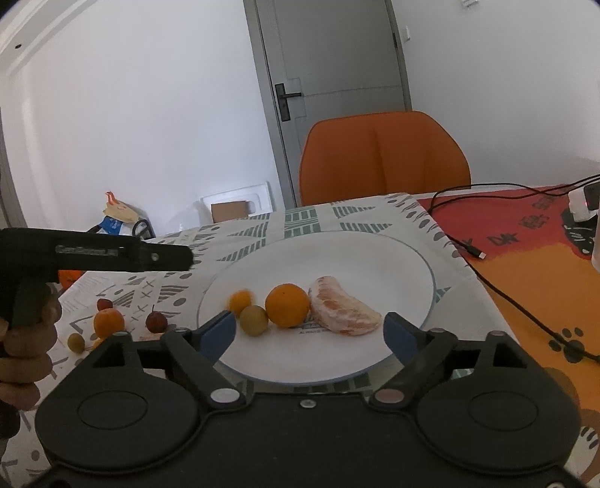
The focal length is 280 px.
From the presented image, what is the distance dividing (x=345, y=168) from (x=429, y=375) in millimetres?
696

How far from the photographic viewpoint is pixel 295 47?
51.73 inches

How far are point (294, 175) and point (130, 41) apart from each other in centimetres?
152.0

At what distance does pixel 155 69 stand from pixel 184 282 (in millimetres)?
1732

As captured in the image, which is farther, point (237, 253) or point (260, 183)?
point (260, 183)

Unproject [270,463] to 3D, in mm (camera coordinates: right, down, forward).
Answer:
(-6, 37, 38)

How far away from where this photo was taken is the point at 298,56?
1.337 m

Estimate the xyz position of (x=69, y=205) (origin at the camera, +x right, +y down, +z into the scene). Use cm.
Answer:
(-197.4, -35.7, 166.9)

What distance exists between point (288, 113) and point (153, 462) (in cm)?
167.4

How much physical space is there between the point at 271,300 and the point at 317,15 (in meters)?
1.709

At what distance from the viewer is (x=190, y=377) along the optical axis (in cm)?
6.1

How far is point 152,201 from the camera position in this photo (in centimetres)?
170.8

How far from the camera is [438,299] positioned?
0.227m

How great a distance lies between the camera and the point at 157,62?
129.5cm

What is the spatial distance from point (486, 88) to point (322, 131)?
0.648m

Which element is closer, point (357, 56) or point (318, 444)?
point (318, 444)

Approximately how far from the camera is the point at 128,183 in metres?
1.642

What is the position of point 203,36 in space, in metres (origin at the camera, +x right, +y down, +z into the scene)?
(-0.631, -1.275, 1.248)

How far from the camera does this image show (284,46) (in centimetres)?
130.7

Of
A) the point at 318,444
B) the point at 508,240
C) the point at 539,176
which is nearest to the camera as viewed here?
the point at 318,444

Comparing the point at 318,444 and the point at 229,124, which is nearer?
the point at 318,444

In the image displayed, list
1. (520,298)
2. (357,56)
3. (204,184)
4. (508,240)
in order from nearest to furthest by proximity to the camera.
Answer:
(520,298) → (508,240) → (357,56) → (204,184)

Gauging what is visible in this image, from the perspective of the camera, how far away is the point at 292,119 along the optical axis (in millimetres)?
1508
